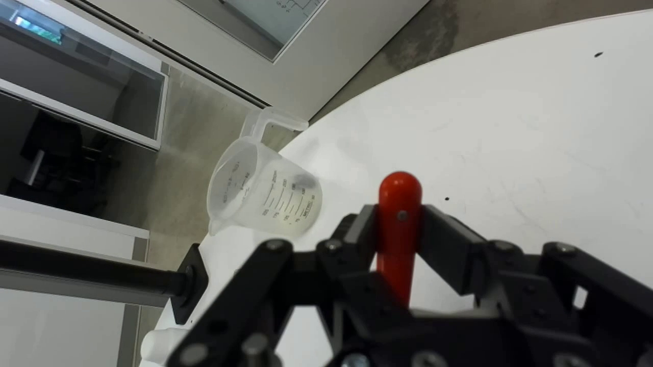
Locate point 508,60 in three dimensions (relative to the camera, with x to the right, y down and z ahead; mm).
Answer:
(130, -88, 266)

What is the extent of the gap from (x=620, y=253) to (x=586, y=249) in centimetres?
1.4

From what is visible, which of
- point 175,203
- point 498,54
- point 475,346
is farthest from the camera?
point 175,203

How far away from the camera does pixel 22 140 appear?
3.107 m

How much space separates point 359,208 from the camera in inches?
12.99

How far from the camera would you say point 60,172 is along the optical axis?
328.6 centimetres

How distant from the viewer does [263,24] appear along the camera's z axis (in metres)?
1.447

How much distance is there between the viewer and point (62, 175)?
10.781 ft

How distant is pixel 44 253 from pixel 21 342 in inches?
83.48

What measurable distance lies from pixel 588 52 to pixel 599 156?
2.71 inches

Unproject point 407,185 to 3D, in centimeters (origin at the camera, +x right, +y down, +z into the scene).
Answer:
(3.2, 0.1, 15.0)

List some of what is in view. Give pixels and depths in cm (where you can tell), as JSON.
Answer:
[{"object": "spoon", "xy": [399, 203], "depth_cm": 15.1}, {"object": "clear measuring cup", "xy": [270, 188]}]

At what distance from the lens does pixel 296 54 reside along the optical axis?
1519mm

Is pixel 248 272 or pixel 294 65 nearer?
pixel 248 272

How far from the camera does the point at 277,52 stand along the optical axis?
60.61 inches

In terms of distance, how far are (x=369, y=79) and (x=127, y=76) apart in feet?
10.733

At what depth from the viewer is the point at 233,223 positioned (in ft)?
1.108

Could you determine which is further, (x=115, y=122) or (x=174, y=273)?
(x=115, y=122)
